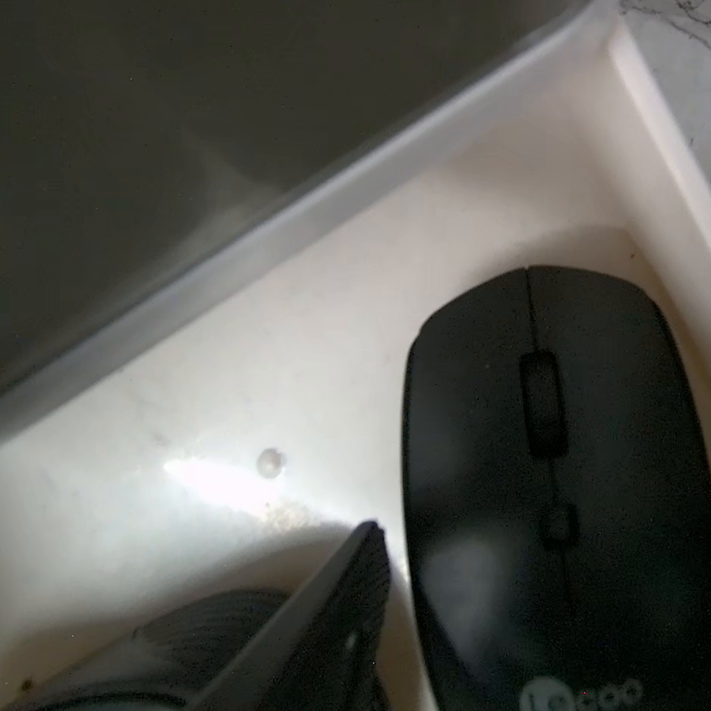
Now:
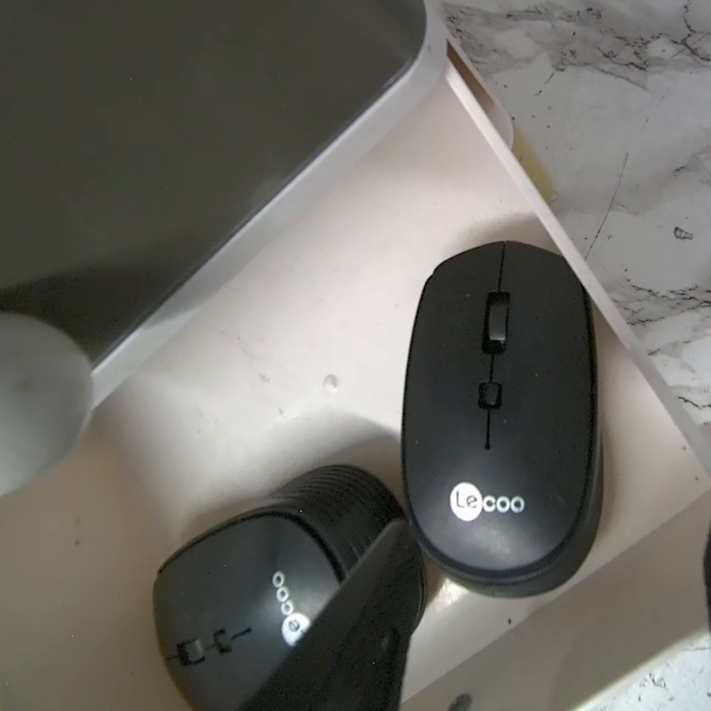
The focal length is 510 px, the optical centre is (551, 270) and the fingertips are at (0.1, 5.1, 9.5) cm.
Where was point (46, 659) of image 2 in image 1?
out of view
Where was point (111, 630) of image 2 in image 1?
out of view
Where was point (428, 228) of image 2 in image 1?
[451, 242]
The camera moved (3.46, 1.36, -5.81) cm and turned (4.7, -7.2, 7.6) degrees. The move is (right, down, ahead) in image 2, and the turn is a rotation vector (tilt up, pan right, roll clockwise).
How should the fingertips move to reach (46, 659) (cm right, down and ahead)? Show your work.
In image 1: out of view, so can't triangulate
Depth ≈ 14.2 cm
Right of the camera ≈ -14.1 cm
Down from the camera ≈ 10.1 cm
From the fingertips = (right, down, depth) − fingertips = (-14.1, 10.1, 14.2) − (0.1, 5.1, 9.5) = (-14.2, 5.0, 4.7) cm
Between the fingers? no
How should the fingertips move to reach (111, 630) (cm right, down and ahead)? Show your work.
In image 1: out of view, so can't triangulate
Depth ≈ 15.7 cm
Right of the camera ≈ -13.6 cm
Down from the camera ≈ 10.4 cm
From the fingertips = (right, down, depth) − fingertips = (-13.6, 10.4, 15.7) − (0.1, 5.1, 9.5) = (-13.7, 5.3, 6.2) cm
Between the fingers? no
